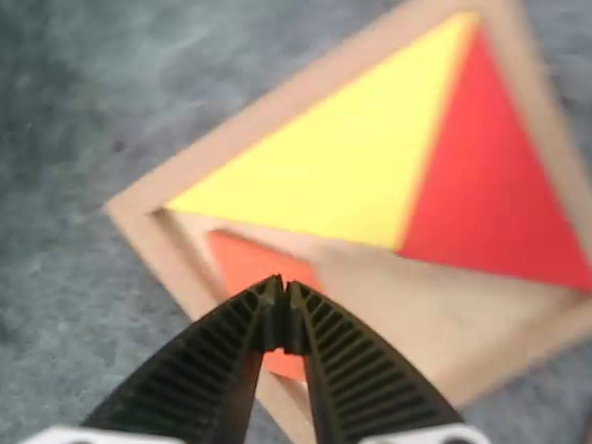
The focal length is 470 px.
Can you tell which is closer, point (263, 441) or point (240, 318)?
point (240, 318)

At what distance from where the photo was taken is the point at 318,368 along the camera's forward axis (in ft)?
0.308

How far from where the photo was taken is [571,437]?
176 millimetres

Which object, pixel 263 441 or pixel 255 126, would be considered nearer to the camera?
pixel 255 126

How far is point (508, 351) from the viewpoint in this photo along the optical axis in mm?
160

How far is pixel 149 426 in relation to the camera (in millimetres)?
79

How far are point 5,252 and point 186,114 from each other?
0.068 metres

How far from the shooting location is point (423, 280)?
150 mm

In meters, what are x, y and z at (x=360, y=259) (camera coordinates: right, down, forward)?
(0.020, 0.012, 0.145)

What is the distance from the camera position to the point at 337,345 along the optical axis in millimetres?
98

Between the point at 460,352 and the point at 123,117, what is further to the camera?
the point at 460,352

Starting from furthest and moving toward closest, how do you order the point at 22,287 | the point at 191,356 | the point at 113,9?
the point at 22,287 > the point at 113,9 > the point at 191,356

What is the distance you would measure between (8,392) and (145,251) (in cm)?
6.8

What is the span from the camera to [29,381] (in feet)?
0.508

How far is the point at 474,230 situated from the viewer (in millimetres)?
140

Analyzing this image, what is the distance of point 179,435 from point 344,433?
27mm

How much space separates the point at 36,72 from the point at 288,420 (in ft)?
0.427

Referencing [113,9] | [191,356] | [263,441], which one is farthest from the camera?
[263,441]

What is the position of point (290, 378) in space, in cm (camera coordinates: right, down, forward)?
(-0.2, 5.1, 15.8)

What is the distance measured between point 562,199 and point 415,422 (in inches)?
3.71

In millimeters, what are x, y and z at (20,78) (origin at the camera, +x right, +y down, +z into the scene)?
(-74, -38, 128)

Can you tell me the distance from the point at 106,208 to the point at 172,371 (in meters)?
0.064

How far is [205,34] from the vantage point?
0.127 metres
